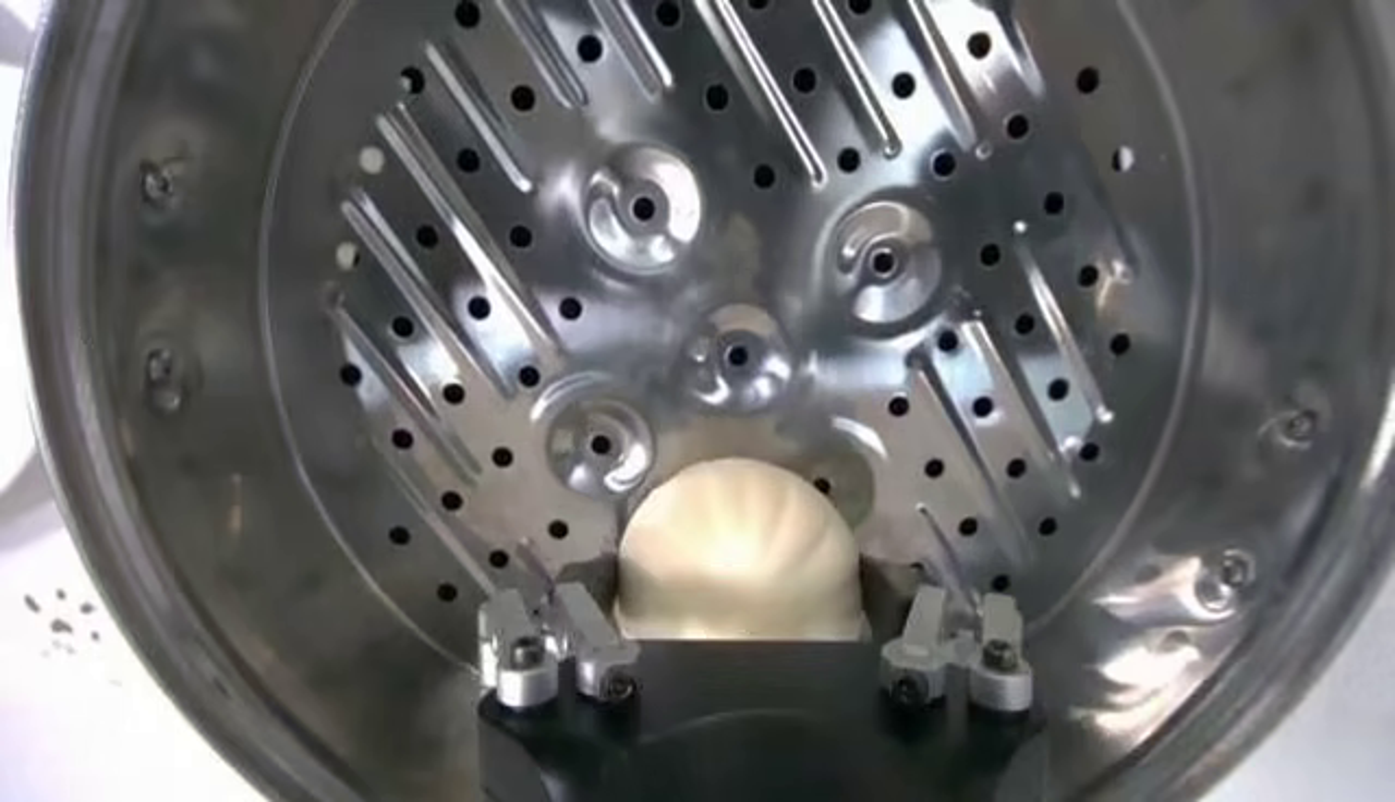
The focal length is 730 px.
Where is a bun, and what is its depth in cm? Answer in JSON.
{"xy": [737, 552], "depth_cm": 22.7}
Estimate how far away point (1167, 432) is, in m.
0.222
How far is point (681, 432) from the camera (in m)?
0.227
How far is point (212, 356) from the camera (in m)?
0.194
